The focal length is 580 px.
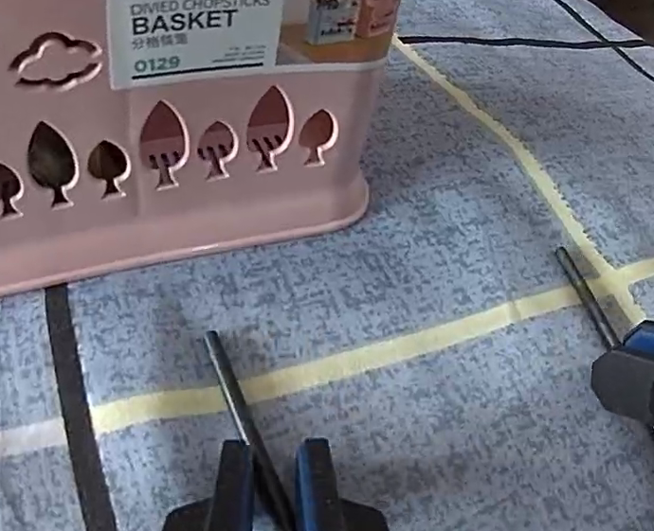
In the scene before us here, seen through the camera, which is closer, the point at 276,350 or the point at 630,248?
the point at 276,350

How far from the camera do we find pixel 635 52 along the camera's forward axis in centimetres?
32.4

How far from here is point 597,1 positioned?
2.61m

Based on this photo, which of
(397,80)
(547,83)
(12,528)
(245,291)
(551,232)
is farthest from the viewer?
(547,83)

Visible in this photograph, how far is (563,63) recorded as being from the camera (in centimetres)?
28.7

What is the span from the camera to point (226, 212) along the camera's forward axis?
0.16 meters

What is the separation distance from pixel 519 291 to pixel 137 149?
11.4 cm

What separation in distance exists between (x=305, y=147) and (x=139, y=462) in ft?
0.30

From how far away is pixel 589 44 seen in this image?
12.42 inches

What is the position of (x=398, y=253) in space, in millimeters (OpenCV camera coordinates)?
(21, -4, 173)

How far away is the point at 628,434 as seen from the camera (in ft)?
0.47

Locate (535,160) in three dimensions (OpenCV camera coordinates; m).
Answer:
(0.081, -0.041, 0.215)

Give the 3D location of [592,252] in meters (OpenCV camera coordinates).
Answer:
(0.092, -0.006, 0.188)

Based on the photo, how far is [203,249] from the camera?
0.529ft

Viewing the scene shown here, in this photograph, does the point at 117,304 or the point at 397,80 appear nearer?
the point at 117,304

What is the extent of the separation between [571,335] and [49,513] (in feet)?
0.48

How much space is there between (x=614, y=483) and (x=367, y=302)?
8.4cm

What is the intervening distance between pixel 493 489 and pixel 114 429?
0.09 m

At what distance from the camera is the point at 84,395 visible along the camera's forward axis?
0.13 m

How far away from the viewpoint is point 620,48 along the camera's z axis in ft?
1.06

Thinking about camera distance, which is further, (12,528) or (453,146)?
(453,146)

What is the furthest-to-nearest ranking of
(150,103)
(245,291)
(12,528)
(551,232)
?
(551,232) > (245,291) > (150,103) > (12,528)

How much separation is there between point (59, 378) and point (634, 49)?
376mm
